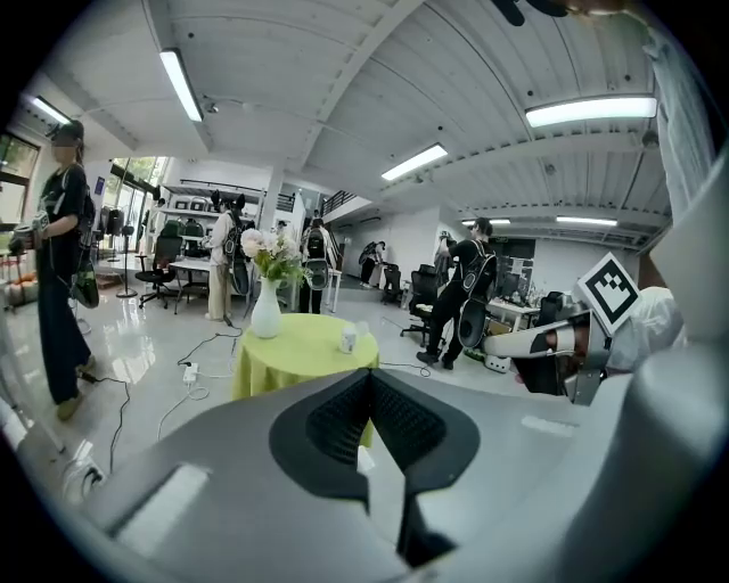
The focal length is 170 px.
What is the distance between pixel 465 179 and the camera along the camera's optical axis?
8.498 feet

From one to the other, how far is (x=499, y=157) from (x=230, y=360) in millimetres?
3789

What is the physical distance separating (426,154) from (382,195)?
225.8 cm

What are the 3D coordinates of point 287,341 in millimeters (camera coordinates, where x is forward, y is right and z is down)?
(526, -263, 175)

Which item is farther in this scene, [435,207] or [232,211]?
[435,207]

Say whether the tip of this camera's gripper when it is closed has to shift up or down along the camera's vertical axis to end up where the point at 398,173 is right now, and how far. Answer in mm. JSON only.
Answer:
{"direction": "up", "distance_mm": 1787}

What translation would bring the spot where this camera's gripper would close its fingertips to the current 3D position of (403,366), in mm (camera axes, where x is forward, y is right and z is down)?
(1545, 366, 747)

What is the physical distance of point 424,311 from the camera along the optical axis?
90.04 inches

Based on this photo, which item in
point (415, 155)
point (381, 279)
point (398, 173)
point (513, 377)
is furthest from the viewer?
point (381, 279)

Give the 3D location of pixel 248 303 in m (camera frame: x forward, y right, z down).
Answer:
(2.534, -1.971, 0.255)

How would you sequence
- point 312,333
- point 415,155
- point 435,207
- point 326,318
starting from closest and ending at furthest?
point 312,333 < point 326,318 < point 415,155 < point 435,207

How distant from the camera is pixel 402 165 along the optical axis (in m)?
2.07

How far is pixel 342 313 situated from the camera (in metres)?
3.04

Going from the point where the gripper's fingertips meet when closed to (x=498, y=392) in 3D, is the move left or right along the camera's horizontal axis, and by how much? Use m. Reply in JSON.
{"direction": "right", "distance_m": 1.265}

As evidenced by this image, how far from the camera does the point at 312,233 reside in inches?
90.20

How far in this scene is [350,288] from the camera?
4.31 metres

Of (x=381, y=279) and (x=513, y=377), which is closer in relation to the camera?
(x=513, y=377)

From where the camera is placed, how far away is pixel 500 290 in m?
2.27

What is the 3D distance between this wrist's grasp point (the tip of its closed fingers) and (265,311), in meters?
0.50

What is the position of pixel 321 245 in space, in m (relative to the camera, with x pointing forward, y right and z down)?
(2.314, -0.632, -0.598)

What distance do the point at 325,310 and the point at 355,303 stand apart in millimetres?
1017

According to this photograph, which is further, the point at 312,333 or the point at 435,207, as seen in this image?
the point at 435,207

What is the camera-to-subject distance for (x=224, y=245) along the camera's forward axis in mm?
1592

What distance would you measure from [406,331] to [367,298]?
82.77 inches

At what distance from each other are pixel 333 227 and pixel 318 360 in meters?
6.40

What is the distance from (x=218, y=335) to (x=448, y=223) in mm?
5058

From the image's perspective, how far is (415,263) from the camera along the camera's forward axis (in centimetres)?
426.7
